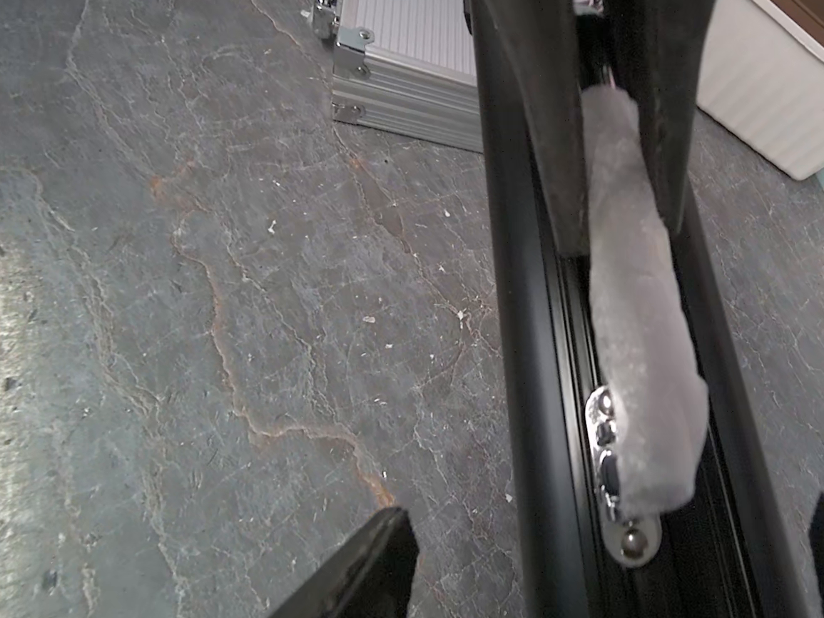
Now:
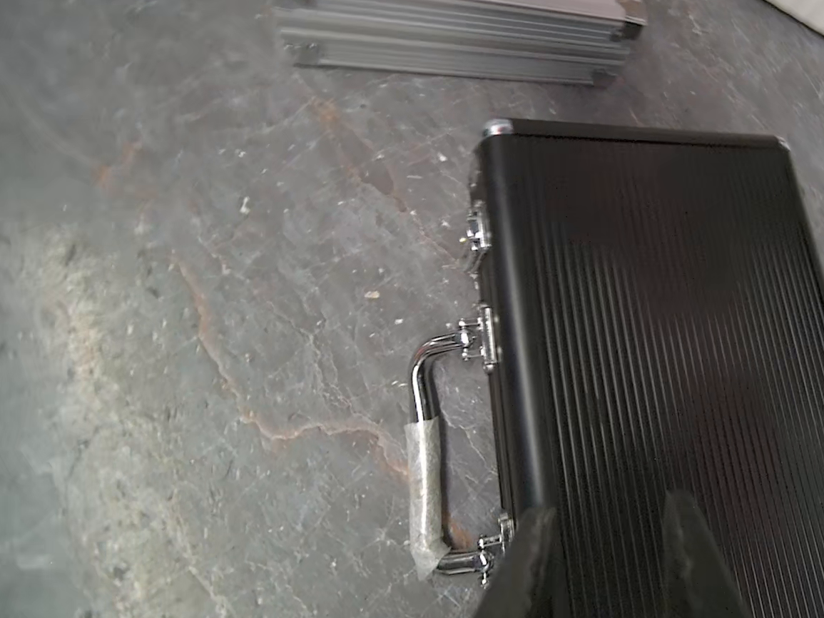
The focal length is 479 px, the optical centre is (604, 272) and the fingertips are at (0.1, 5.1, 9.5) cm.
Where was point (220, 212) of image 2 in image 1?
[250, 229]
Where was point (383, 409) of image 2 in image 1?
[362, 423]
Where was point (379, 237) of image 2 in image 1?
[383, 271]
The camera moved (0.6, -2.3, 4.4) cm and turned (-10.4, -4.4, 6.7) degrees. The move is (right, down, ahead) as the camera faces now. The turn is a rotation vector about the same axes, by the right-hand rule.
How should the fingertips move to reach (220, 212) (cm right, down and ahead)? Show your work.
Same point in image 1: (250, 229)
Lens distortion: small
Corrected for the turn = (250, 229) rotated by (10.4, 4.4, -6.7) degrees = (289, 183)
Shift in x = 289 - 220 = 69 px
Pixels from centre = 289 - 604 = -315 px
Depth = (focal length × move right - pixels from centre × move ahead) / shift = (479 × 0.6 - (-315) × 4.4) / 69 = (287.4 - (-1386)) / 69 = 1673.4 / 69 = 24.3 cm
Right of the camera ≈ -19.5 cm
Down from the camera ≈ -2.8 cm
Offset = (right, down, depth) - fingertips = (-19.5, -2.8, 24.3) - (0.1, 5.1, 9.5) = (-19.6, -7.9, 14.8) cm
If I closed now, would that point be between the fingertips? no
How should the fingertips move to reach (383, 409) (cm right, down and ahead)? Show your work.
Same point in image 1: (362, 423)
Lens distortion: small
Corrected for the turn = (362, 423) rotated by (10.4, 4.4, -6.7) degrees = (428, 351)
Shift in y = 351 - 409 = -58 px
Pixels from centre = 351 - 272 = 79 px
Depth = (focal length × move down - pixels from centre × move ahead) / shift = (479 × (-2.3) - 79 × 4.4) / (-58) = (-1101.7 - 347.6) / (-58) = -1449.3 / (-58) = 25.0 cm
Right of the camera ≈ -11.5 cm
Down from the camera ≈ 6.7 cm
Offset = (right, down, depth) - fingertips = (-11.5, 6.7, 25.0) - (0.1, 5.1, 9.5) = (-11.6, 1.6, 15.5) cm
If I closed now, would that point be between the fingertips? no
